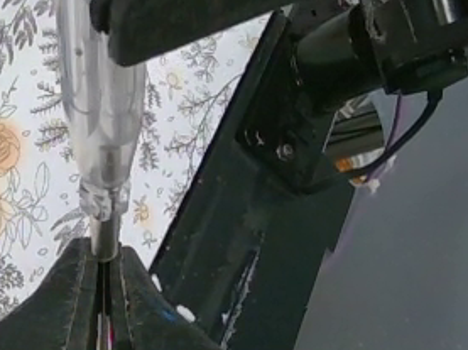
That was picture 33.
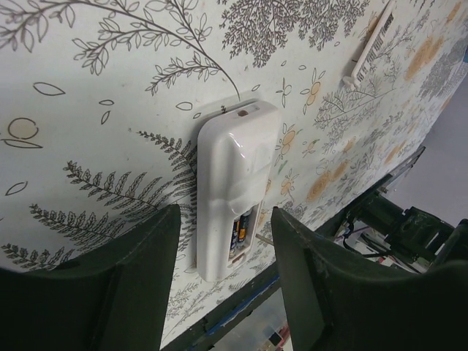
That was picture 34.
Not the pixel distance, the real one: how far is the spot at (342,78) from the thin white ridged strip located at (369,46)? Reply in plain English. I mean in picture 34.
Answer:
Just about 25 mm.
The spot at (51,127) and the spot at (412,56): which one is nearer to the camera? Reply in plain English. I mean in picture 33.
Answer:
The spot at (51,127), I think.
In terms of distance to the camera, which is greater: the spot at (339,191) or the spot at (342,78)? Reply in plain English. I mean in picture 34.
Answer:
The spot at (339,191) is the more distant one.
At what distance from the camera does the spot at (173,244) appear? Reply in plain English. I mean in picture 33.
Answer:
Roughly 405 mm from the viewpoint.
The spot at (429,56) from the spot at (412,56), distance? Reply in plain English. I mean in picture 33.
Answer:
Somewhere around 10 mm.
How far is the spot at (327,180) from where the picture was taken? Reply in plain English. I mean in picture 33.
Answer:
517 mm.
